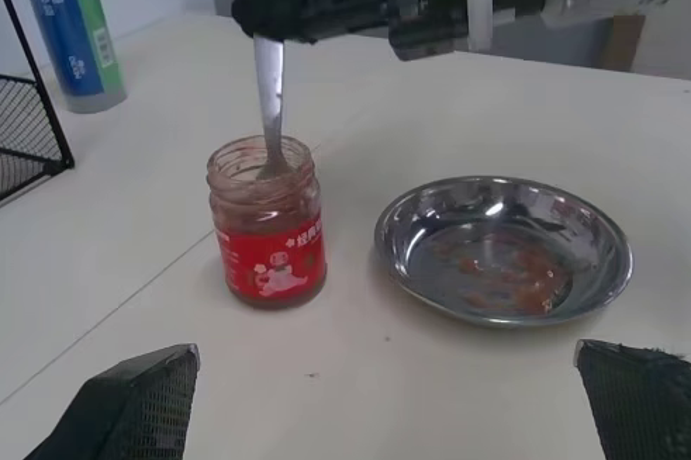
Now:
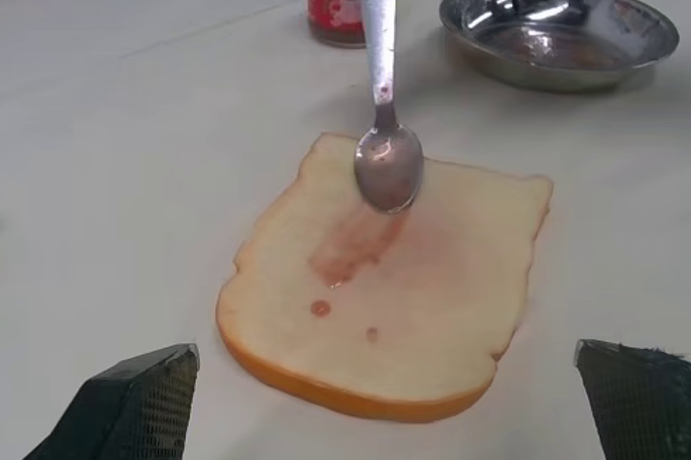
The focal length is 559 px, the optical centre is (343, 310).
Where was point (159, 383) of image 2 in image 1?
on the gripper
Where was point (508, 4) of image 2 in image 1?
[438, 215]
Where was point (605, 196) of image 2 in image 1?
out of view
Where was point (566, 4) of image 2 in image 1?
[501, 205]
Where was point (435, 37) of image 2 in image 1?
[375, 271]
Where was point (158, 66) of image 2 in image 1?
hidden
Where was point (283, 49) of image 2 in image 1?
[212, 335]
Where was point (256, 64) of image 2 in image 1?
hidden
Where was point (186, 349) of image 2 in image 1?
on the gripper
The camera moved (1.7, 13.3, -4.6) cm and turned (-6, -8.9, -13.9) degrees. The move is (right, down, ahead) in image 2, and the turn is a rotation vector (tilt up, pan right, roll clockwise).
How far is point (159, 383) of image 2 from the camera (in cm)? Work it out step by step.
In image 1: it moves with the camera, so can't triangulate
Depth ≈ 8.3 cm
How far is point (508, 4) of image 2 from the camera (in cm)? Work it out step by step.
In image 1: (438, 215)
Lens distortion: small
Without the rotation = (438, 215) rotated by (6, 8.9, 13.9) degrees = (562, 187)
Shift in y = 187 - 4 = 183 px
Pixels from centre = 187 - 310 = -123 px
Depth = (focal length · move down - pixels from centre · move ahead) / shift = (559 · 13.3 - (-123) · (-4.6)) / 183 = (7434.7 - 565.8) / 183 = 6868.9 / 183 = 37.5 cm
